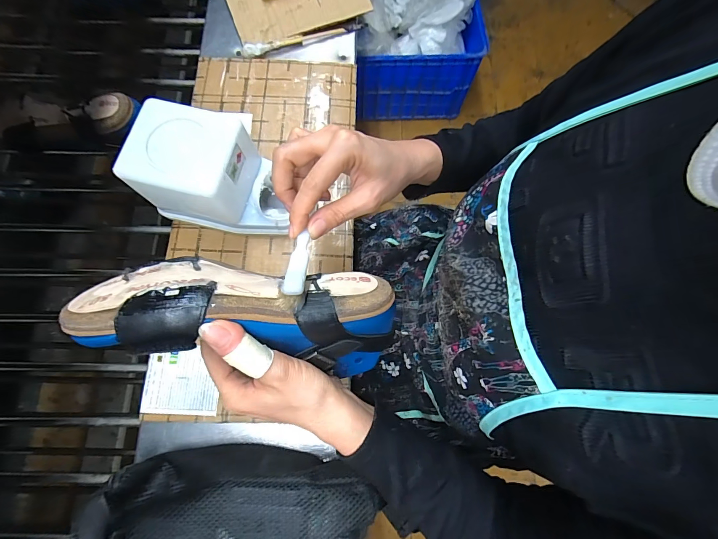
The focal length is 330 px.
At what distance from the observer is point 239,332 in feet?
0.671

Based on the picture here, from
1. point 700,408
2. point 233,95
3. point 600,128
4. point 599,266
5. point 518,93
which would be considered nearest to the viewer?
point 700,408

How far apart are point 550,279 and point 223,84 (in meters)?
0.506

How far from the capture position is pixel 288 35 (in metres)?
0.511

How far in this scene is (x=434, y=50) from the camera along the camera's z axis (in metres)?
1.132

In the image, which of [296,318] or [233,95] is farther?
[233,95]

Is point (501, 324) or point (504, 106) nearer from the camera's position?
point (501, 324)

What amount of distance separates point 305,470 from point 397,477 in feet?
0.354

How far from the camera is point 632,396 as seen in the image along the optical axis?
0.144 m

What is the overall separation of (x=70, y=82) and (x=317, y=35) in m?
0.432

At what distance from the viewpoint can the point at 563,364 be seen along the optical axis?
173 mm

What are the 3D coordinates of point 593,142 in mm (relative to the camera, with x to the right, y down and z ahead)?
(131, -71, 185)

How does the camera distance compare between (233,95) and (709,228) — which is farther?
(233,95)

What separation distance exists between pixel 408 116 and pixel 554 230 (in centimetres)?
135.8

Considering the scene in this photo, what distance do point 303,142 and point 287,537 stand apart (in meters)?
0.331

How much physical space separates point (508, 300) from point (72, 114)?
606 millimetres

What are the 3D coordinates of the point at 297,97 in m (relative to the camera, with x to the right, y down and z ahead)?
(-0.090, -0.250, 0.479)

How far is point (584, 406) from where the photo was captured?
0.532 ft

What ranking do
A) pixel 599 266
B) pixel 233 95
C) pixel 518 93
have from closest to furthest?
pixel 599 266
pixel 233 95
pixel 518 93

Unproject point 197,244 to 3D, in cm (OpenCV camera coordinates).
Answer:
(-20.6, -3.2, 42.0)

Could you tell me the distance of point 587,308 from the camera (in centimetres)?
16.5

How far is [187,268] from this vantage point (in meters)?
0.232

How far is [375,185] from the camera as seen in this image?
10.08 inches
